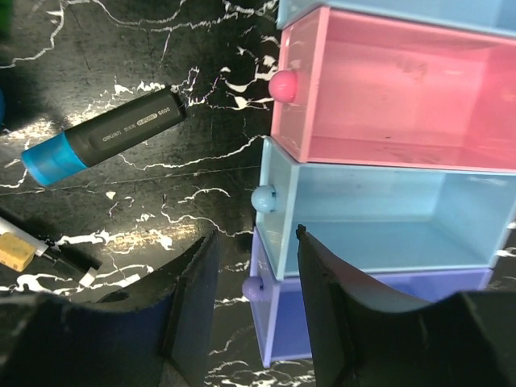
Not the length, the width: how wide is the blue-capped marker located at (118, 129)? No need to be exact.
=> Close to 0.03 m.
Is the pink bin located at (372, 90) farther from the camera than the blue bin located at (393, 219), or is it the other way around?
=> It would be the blue bin.
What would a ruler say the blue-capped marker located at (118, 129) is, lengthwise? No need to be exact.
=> Probably 0.11 m.
